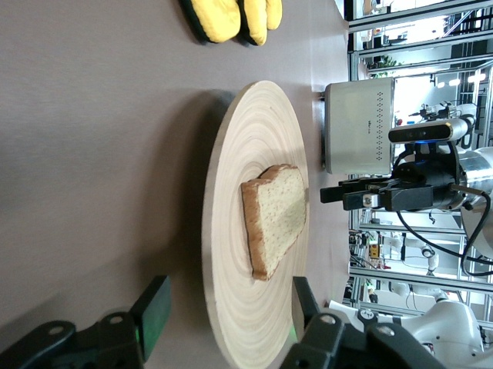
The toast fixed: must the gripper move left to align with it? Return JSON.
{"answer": false}
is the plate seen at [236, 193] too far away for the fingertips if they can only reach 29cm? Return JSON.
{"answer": false}
